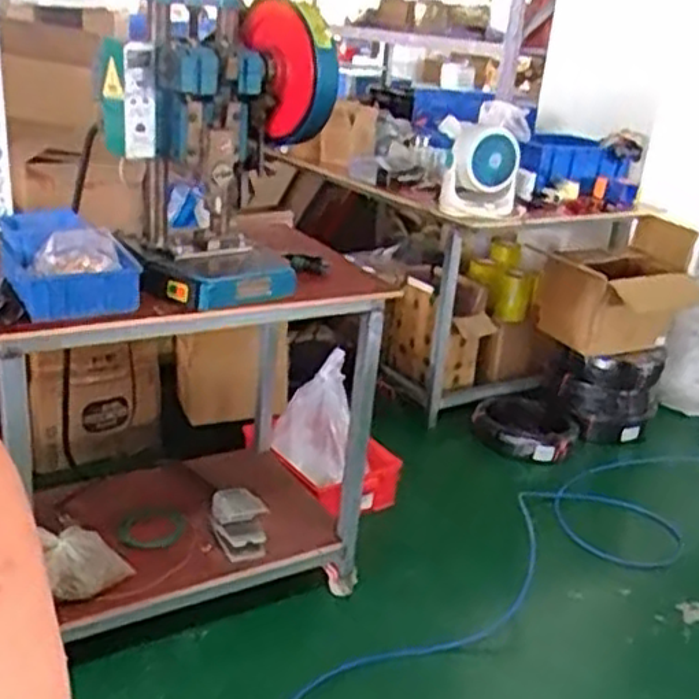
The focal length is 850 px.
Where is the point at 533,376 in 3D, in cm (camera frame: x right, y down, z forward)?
(59.5, 8.6, 274.0)

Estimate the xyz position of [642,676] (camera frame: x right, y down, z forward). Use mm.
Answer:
(674, 753, 1945)

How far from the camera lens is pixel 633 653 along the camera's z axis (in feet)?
6.57

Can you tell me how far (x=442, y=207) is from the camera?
244.3cm

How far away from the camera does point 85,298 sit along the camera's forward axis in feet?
4.82

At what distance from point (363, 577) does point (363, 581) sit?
0.04 metres

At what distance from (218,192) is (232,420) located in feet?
3.15

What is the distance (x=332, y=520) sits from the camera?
2004 millimetres

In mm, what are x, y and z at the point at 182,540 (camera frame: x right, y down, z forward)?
(-380, 436, 1939)

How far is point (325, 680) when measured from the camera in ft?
5.80

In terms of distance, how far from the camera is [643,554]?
87.69 inches

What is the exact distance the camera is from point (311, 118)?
159.8cm

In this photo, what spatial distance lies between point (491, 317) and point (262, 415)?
0.87 metres

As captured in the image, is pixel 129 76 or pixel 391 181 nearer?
pixel 129 76

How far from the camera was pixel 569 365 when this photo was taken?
265.5cm

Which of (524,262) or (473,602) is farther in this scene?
(524,262)

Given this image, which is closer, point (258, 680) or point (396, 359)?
point (258, 680)

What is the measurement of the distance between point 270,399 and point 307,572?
56.7 cm

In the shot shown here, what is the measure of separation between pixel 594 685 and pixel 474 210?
4.064ft

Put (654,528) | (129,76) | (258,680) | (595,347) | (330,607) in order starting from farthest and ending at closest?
(595,347)
(654,528)
(330,607)
(258,680)
(129,76)

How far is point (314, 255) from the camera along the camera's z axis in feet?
5.93

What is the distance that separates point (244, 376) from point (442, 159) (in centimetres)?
88.0

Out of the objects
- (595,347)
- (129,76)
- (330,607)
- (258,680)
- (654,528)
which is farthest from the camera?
(595,347)
